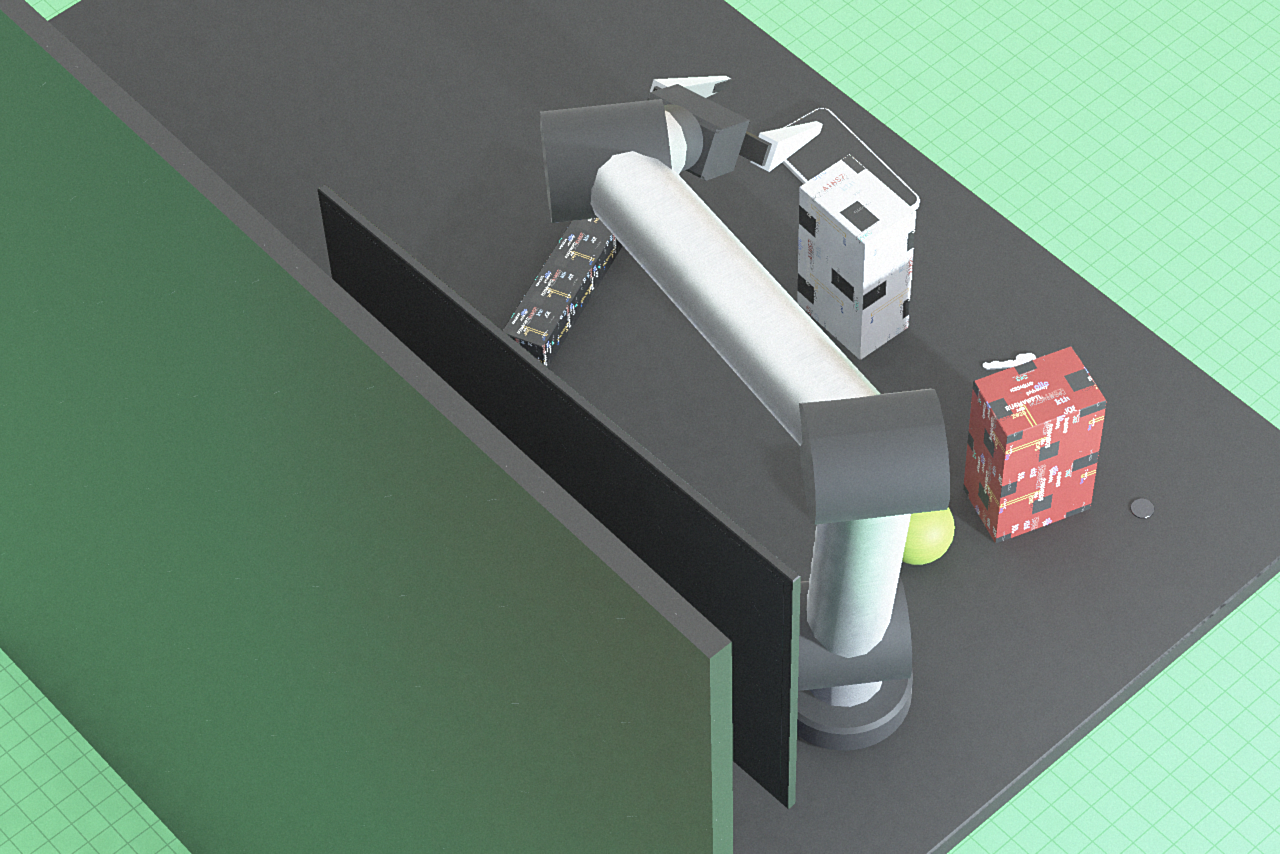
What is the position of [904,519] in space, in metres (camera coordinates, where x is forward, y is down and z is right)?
(2.446, 0.071, 0.203)

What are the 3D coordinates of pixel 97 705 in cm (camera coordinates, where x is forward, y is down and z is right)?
(368.5, 32.2, -62.7)

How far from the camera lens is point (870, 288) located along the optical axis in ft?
9.682

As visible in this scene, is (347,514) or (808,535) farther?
(808,535)

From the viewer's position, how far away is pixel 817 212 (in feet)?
9.625

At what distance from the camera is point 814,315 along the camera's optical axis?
305.6 cm

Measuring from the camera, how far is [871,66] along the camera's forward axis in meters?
4.469

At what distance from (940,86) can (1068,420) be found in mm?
1721

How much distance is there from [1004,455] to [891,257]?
250 mm

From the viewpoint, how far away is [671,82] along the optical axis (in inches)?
109.82

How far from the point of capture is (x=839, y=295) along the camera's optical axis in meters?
2.990

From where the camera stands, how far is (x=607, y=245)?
3.075 meters

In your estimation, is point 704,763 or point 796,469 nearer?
point 704,763

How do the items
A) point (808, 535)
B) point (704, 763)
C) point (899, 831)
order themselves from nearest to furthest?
point (704, 763) < point (899, 831) < point (808, 535)

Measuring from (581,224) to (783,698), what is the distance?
778mm

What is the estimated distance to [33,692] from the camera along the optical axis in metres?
3.888

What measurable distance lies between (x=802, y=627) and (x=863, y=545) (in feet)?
0.781
